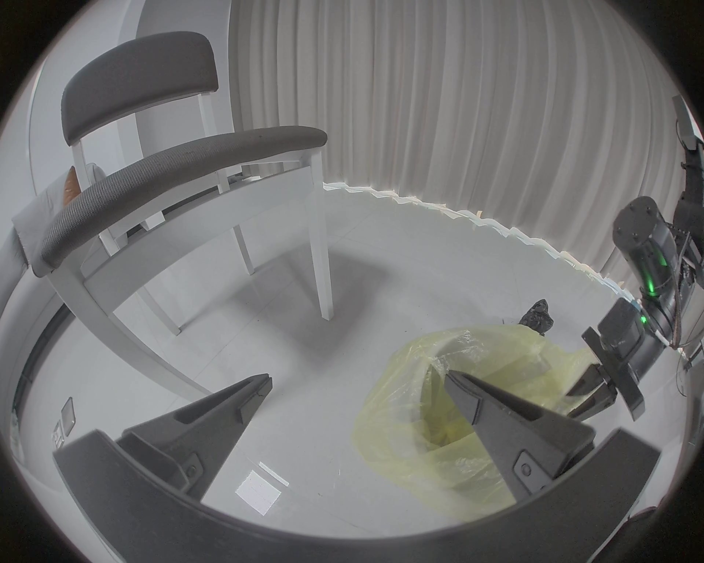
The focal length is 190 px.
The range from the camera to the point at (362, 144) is 116.5 cm.
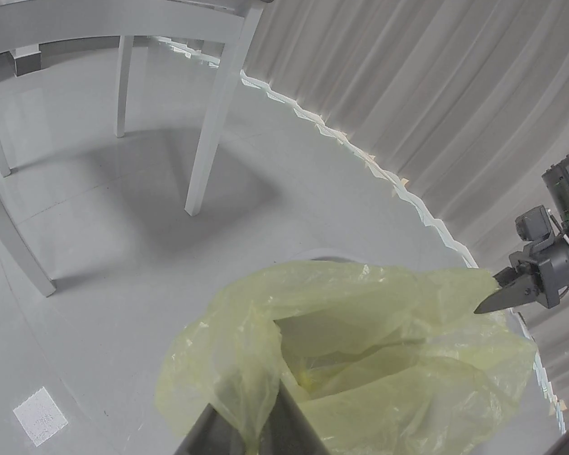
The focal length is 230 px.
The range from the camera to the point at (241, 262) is 48.1 cm.
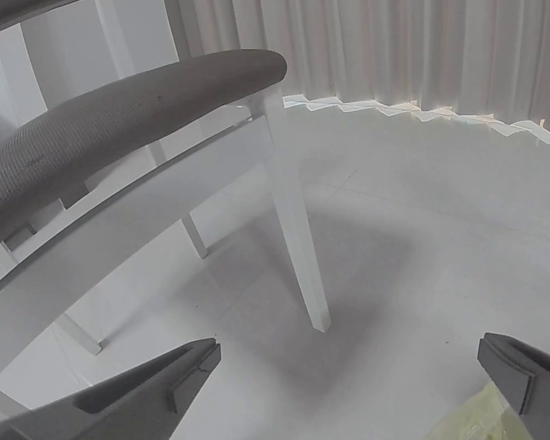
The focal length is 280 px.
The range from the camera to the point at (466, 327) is 40.4 cm.
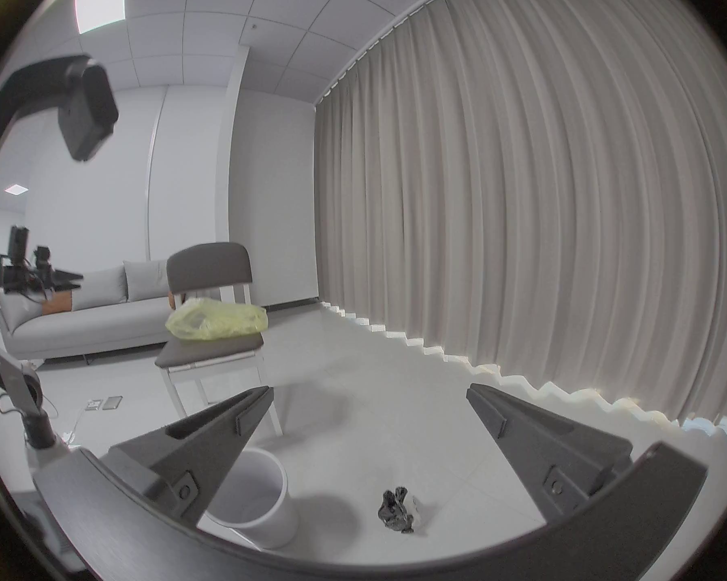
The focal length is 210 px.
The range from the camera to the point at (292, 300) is 266.2 cm.
